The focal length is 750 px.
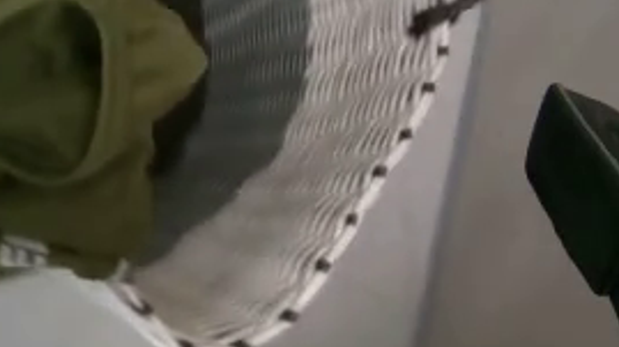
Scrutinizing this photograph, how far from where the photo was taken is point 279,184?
0.52 m

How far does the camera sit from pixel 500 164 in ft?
3.69

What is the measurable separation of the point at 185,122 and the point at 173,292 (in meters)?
0.25

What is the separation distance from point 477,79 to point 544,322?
1.389 ft

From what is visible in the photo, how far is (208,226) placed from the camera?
51.9cm

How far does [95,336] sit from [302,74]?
41.5cm

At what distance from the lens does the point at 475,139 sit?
3.855 ft

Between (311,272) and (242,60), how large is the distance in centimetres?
28.0

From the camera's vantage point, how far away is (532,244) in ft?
3.39

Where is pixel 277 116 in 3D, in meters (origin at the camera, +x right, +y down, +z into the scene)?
(-0.027, -0.045, 0.581)

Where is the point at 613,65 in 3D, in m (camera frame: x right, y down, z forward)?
(0.421, -0.154, 1.110)

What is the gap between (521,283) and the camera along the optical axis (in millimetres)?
1015

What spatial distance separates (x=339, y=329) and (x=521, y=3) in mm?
619

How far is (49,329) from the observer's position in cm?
77.1

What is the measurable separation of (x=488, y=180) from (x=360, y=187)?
0.71 meters

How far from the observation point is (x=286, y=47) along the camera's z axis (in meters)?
0.60

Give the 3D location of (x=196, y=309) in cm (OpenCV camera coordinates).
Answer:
(-6.4, 7.6, 41.9)

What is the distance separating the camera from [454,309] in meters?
1.05
